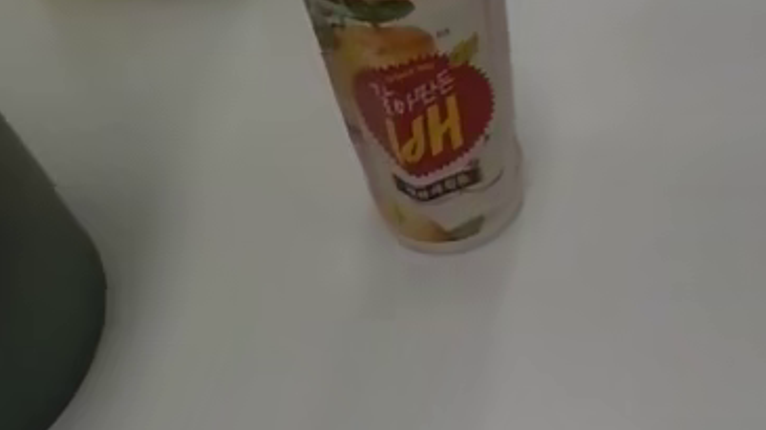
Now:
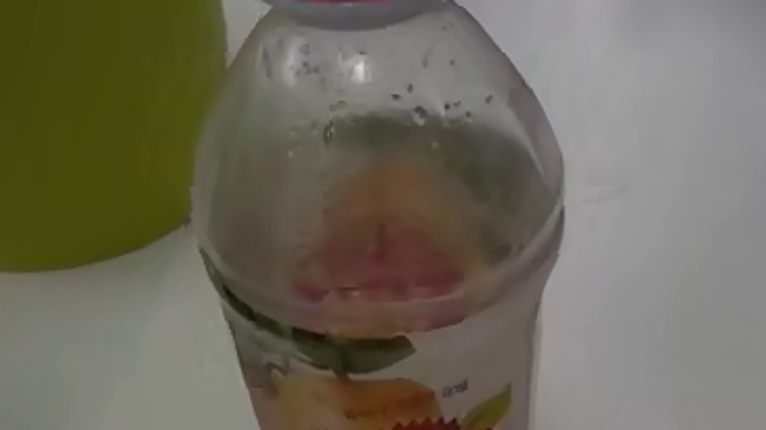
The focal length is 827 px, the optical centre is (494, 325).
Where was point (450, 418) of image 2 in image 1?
[441, 53]
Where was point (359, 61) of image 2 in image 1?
out of view
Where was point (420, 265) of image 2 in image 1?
out of view
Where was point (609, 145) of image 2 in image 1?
out of view
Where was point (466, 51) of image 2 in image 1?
out of view
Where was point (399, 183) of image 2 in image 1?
out of view
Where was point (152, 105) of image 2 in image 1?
out of view
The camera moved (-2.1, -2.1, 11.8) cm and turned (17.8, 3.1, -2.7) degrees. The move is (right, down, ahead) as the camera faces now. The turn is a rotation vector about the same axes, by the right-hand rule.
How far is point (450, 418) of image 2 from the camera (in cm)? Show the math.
In image 1: (441, 53)
Lens distortion: small
Without the rotation = (441, 53) rotated by (-17.8, -3.1, 2.7) degrees = (406, 315)
Shift in y = 315 - 418 = -103 px
Pixels from centre = 315 - 325 = -10 px
Depth = (focal length * move down - pixels from centre * move ahead) / shift = (827 * (-2.1) - (-10) * 11.8) / (-103) = (-1736.7 - (-118)) / (-103) = -1618.7 / (-103) = 15.7 cm
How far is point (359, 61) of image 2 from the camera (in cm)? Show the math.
In image 1: out of view, so can't triangulate
Depth by eye ≈ 12.2 cm
